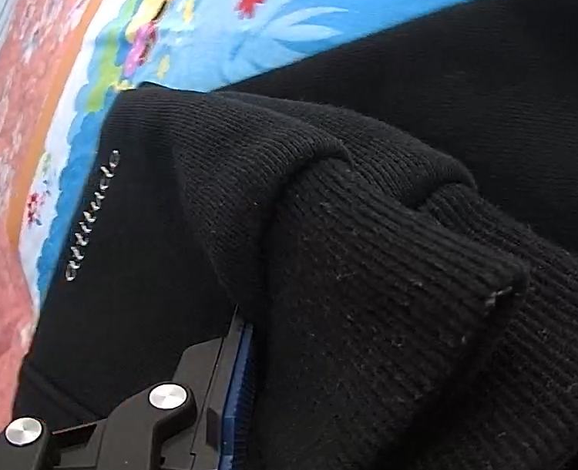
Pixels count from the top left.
[INFO] the spot at pixel (x=100, y=190)/the spot at pixel (x=328, y=286) closer to camera: the spot at pixel (x=328, y=286)
[INFO] the spot at pixel (x=212, y=374) depth (from camera): 9.0 cm
[INFO] farther target (the spot at pixel (x=248, y=374), the spot at pixel (x=114, y=199)): the spot at pixel (x=114, y=199)
[INFO] farther of the spot at pixel (x=3, y=286) and the spot at pixel (x=90, y=152): the spot at pixel (x=3, y=286)
[INFO] d(the spot at pixel (x=328, y=286), the spot at pixel (x=3, y=286)): 75.8 cm
